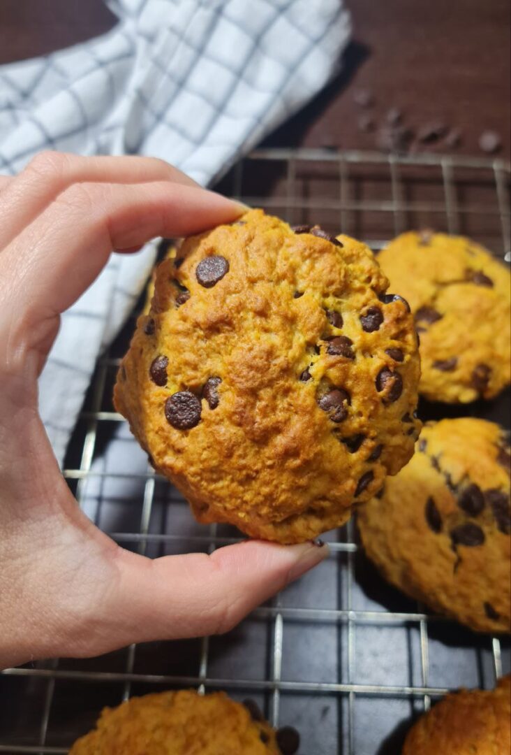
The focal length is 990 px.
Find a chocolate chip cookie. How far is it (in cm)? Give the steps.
Pixel: (273, 377)
Edge pixels: (248, 212), (297, 540)
Size in the image = √((297 − 248)² + (540 − 212)²) = 332 px
Physical size ≈ 8.3 cm
Distance from the camera = focal length × physical size / size in the image = 990 × 8.3 / 332 = 24.8 cm
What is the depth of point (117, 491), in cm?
34.6
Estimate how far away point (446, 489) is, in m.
0.32
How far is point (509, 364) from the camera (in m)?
0.35
